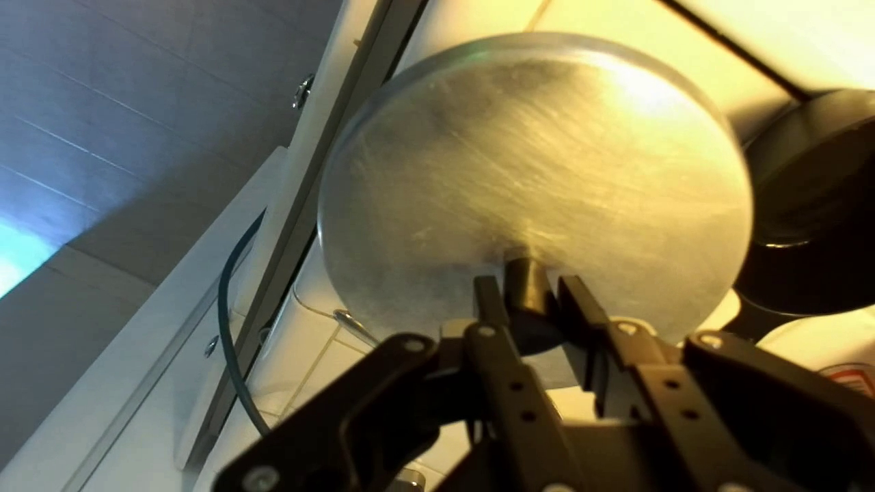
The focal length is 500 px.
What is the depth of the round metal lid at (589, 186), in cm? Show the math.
True span: about 13.8 cm
Edge pixels: (321, 185), (751, 187)
Span in the image = sqrt((751 - 321)^2 + (187 - 185)^2) = 430 px
Distance from the camera = focal length * true span / span in the image = 500 * 13.8 / 430 = 16.0 cm
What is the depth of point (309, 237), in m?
0.37
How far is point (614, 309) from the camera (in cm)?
18.9
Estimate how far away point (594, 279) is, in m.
0.18
